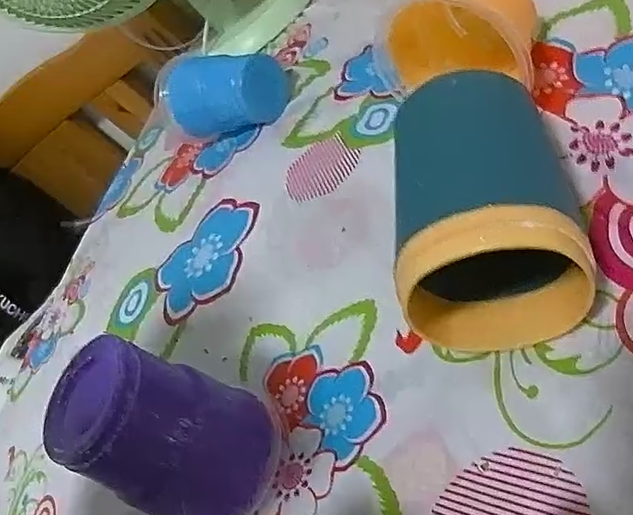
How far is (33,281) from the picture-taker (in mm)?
975

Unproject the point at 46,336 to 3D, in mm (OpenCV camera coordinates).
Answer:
(-236, 61, 445)

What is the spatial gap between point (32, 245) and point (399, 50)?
36.45 inches

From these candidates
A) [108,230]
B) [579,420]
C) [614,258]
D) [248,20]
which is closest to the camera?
[579,420]

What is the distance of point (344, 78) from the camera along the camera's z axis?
1.286ft

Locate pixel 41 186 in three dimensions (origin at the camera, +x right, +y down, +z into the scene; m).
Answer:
(-0.557, -0.169, 1.051)

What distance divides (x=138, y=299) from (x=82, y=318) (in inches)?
2.99

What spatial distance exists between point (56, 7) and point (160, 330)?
354mm

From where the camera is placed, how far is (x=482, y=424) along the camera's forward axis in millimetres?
180

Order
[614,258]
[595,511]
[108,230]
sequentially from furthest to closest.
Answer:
[108,230], [614,258], [595,511]

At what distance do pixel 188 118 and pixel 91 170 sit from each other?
658mm

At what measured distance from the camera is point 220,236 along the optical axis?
35.8 cm

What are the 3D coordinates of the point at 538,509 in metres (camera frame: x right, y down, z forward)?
(0.072, 0.074, 0.152)

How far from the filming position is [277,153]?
14.86 inches

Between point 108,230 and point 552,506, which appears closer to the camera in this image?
point 552,506

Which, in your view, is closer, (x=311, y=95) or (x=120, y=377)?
(x=120, y=377)

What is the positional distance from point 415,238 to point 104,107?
30.98 inches

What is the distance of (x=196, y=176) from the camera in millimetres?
439

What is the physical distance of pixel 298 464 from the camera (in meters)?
0.214

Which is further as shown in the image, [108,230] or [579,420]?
[108,230]

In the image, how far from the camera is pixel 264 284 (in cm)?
29.8

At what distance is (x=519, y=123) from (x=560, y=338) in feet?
0.256

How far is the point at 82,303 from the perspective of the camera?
16.95 inches
